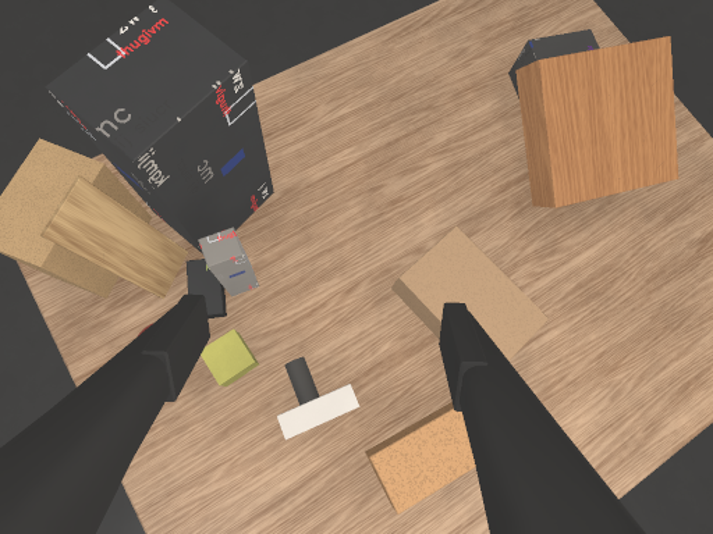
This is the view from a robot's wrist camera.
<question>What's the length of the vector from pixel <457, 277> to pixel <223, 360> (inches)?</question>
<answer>about 8.8 inches</answer>
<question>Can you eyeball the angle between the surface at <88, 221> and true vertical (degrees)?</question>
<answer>about 22°</answer>
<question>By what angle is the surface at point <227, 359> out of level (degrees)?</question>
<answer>about 0°</answer>
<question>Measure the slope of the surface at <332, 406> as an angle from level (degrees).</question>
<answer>about 0°</answer>
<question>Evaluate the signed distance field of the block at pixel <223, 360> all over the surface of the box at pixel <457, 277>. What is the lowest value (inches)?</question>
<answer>about 5.8 inches</answer>
